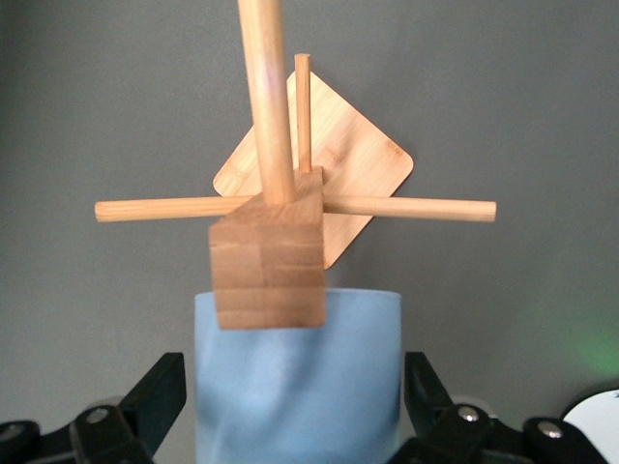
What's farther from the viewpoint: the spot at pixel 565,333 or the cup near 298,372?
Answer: The spot at pixel 565,333.
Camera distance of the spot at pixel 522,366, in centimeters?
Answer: 45.6 centimeters.
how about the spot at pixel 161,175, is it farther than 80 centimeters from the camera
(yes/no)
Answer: No.
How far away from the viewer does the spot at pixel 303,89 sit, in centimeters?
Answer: 23.9 centimeters.
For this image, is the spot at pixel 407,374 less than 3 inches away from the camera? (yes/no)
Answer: No.
